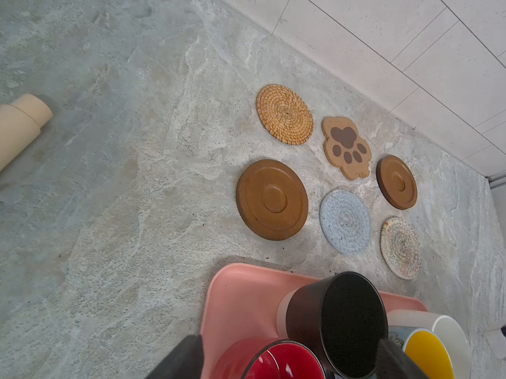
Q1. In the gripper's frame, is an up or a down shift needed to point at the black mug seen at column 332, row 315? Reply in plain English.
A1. The gripper should go down.

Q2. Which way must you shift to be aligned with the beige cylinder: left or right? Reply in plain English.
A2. Left.

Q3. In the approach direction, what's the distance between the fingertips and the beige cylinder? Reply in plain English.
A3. About 17.1 centimetres, forward only.

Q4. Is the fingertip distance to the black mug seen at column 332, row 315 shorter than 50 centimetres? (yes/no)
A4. yes

